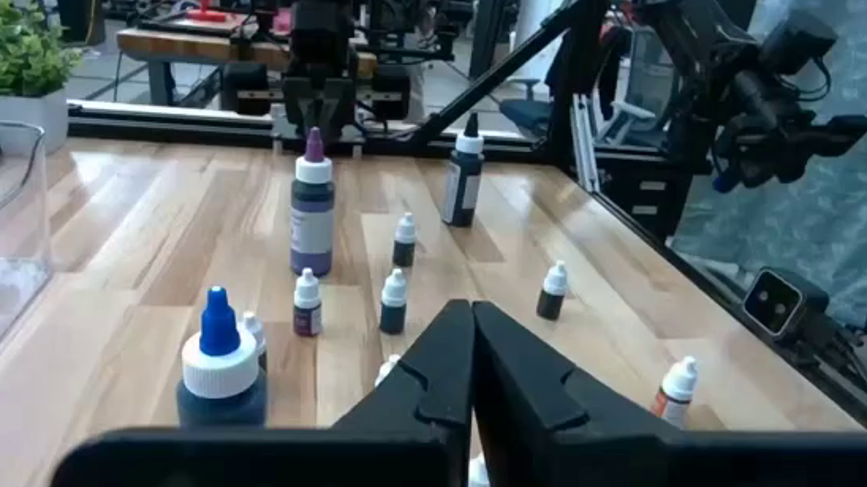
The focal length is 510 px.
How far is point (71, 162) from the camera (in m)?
0.58
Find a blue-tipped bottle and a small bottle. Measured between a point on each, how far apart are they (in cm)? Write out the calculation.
Blue-tipped bottle: at (222, 389), depth: about 19.1 cm
Small bottle: at (467, 155), depth: about 51.7 cm
Difference in the image plane: about 18.2 cm
Depth difference = 51.7 - 19.1 = 32.6 cm
Straight-line distance = sqrt(difference in the image plane^2 + depth difference^2) = sqrt(18.2^2 + 32.6^2) = 37.3 cm
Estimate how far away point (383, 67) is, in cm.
53.6
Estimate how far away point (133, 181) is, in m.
0.56
